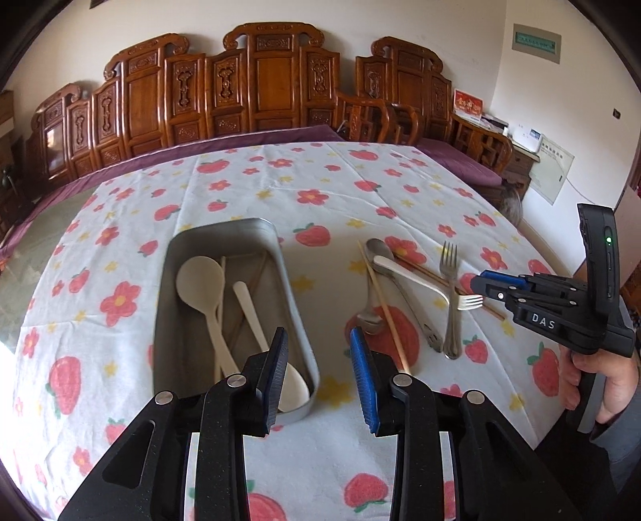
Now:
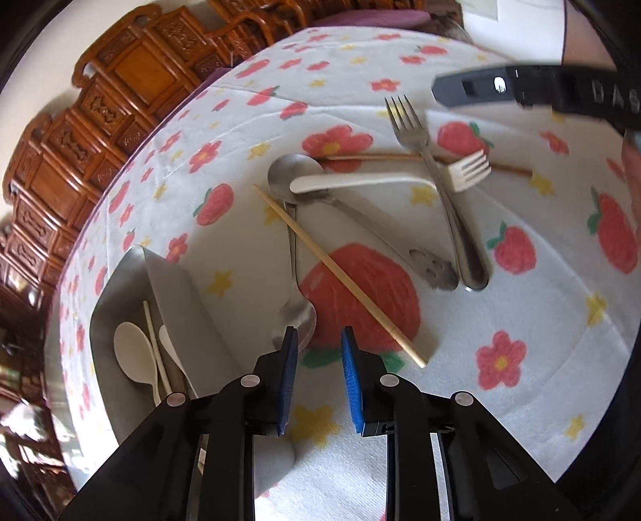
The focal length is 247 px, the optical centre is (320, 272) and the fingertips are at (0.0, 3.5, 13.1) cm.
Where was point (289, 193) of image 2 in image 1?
[372, 261]
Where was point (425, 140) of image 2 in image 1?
[454, 276]
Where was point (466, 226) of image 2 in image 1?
[456, 327]
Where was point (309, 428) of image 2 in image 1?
[329, 393]
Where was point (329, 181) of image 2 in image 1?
[397, 268]
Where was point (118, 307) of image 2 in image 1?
[205, 244]
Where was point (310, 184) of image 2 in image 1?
[386, 264]
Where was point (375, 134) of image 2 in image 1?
[429, 258]
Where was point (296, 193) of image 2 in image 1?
[376, 264]
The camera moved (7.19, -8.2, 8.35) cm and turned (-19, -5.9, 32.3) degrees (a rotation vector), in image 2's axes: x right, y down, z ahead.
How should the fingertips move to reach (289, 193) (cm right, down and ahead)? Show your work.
Same point in image 1: (372, 261)
Lens distortion: small
Corrected for the turn = (372, 261) rotated by (19, 5.9, -32.3) degrees = (364, 139)
Shift in x = 364 − 289 = 75 px
Pixels from centre = 364 − 320 = 44 px
Depth = (focal length × move right − pixels from centre × move ahead) ÷ shift = (247 × 7.19 − 44 × 8.35) ÷ 75 = (1775.93 − 367.4) ÷ 75 = 1408.53 ÷ 75 = 18.8 cm
Right of the camera ≈ -2.5 cm
Down from the camera ≈ -6.3 cm
Offset = (right, down, depth) − fingertips = (-2.5, -6.3, 18.8) − (0.0, 3.5, 13.1) = (-2.5, -9.8, 5.7) cm
Between the fingers? no
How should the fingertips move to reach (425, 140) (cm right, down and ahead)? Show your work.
Same point in image 1: (454, 276)
Lens distortion: too large to triangulate
Depth by eye ≈ 16.8 cm
Right of the camera ≈ 8.6 cm
Down from the camera ≈ -10.9 cm
Offset = (right, down, depth) − fingertips = (8.6, -10.9, 16.8) − (0.0, 3.5, 13.1) = (8.6, -14.4, 3.7) cm
Between the fingers? no
